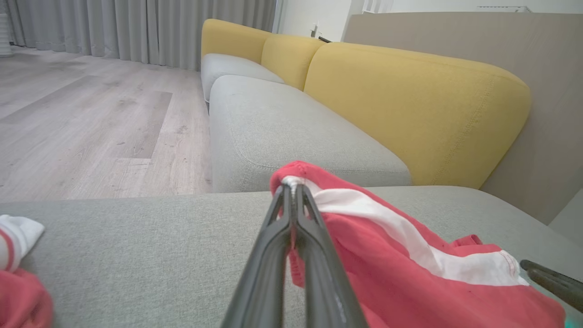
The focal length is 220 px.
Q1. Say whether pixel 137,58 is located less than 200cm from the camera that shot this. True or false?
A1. false

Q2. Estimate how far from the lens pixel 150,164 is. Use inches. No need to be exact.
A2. 38in

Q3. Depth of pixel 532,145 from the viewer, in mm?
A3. 704mm

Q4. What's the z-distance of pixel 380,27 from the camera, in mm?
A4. 1338mm

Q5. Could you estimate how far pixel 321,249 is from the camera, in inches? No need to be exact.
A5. 3in

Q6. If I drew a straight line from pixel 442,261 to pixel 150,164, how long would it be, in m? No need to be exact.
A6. 1.09m

